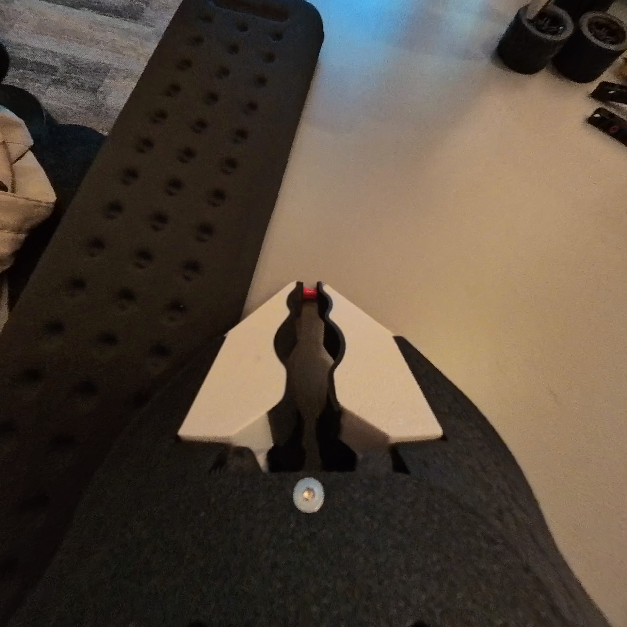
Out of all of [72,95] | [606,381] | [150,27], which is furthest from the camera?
[150,27]

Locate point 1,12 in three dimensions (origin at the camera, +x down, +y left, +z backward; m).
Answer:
(-1.198, 1.242, -1.048)

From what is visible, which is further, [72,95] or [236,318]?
[72,95]

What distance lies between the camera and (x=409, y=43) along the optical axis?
0.698ft

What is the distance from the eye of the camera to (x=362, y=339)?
9.4 centimetres

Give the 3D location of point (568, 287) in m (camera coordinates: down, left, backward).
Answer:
(-0.017, -0.163, -0.169)

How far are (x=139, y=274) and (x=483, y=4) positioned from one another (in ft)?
1.186

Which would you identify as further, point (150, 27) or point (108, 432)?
point (150, 27)

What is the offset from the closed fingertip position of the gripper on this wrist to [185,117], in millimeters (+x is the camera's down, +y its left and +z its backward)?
(-98, 73, 0)

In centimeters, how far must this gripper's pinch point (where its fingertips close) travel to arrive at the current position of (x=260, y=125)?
10.1

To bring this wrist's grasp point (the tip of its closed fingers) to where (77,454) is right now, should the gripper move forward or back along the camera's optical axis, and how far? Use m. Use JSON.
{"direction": "back", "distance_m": 0.045}

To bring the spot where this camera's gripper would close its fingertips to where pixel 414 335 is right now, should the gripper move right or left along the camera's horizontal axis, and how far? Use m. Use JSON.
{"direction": "right", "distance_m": 0.059}

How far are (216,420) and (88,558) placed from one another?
3.0cm

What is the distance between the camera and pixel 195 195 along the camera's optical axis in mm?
140

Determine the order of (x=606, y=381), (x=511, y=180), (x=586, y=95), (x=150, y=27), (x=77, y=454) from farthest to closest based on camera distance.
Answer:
(x=150, y=27) > (x=586, y=95) > (x=511, y=180) > (x=606, y=381) > (x=77, y=454)

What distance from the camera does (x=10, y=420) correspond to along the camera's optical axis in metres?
0.108

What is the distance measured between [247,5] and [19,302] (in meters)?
0.230

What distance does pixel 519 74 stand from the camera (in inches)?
8.43

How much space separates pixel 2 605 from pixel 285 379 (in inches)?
5.24

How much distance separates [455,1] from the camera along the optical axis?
230 millimetres

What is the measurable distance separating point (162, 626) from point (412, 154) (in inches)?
9.20

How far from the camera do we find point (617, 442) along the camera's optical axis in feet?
0.479

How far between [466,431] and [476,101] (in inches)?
9.96

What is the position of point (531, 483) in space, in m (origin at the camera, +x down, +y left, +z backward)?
(0.089, -0.114, -0.137)

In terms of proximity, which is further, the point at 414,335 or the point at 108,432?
the point at 414,335

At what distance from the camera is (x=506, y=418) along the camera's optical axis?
145mm

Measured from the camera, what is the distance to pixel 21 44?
1.018 m
